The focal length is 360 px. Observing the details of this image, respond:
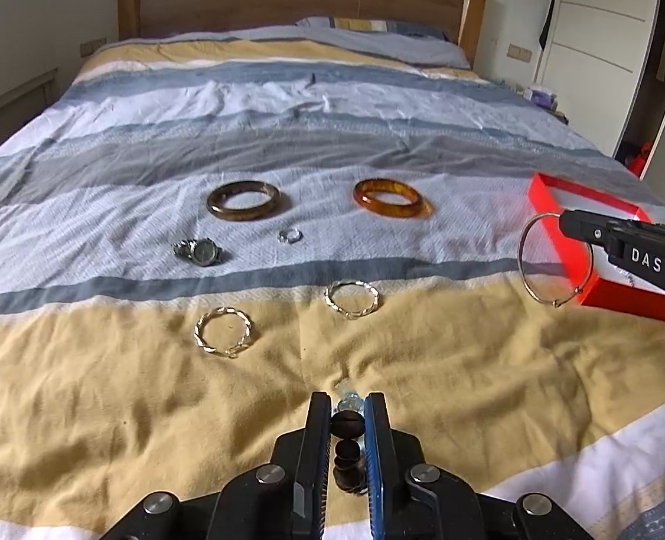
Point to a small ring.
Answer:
(289, 235)

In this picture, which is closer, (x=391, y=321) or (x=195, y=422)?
(x=195, y=422)

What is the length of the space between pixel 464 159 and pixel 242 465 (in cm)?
51.2

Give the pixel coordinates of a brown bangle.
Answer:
(244, 200)

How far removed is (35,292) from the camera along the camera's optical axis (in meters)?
0.24

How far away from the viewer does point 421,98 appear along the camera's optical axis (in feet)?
2.69

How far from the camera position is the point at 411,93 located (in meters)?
0.85

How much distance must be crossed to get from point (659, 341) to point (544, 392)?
195 mm

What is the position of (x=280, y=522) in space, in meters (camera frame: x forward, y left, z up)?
(0.059, 0.011, -0.050)

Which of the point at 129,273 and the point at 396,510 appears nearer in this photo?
the point at 396,510

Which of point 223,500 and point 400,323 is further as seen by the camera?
point 400,323

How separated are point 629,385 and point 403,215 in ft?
0.90

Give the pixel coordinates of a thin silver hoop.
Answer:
(554, 261)

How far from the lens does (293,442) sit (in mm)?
86

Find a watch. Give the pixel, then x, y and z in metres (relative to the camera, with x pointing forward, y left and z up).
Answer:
(198, 249), at (0.299, 0.115, 0.019)

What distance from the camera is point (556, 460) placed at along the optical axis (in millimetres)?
172

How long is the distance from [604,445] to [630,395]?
6.5 centimetres

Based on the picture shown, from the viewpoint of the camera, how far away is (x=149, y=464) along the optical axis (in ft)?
0.52

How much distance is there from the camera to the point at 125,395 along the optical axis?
0.19m

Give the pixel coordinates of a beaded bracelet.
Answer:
[347, 450]

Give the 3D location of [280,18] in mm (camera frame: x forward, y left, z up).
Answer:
(1447, 261, 1233)

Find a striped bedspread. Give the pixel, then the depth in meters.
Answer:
(103,409), 0.177 meters

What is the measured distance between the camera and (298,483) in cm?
6.8
